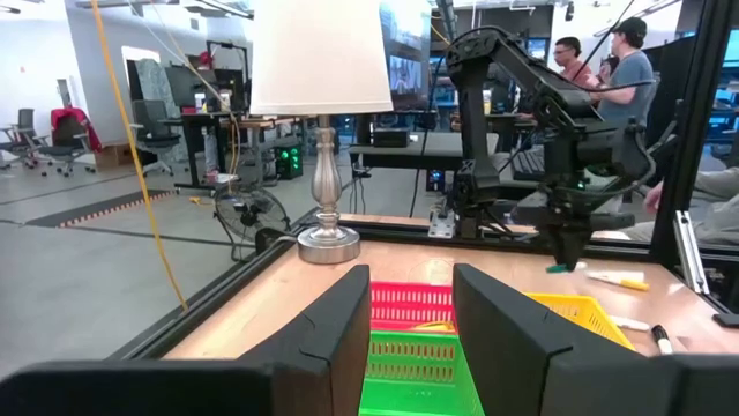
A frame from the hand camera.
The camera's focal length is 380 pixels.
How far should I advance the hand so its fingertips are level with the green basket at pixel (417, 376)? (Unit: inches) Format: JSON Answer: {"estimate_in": 8.9}
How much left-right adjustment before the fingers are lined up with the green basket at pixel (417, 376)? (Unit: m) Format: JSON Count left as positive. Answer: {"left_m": -0.038}
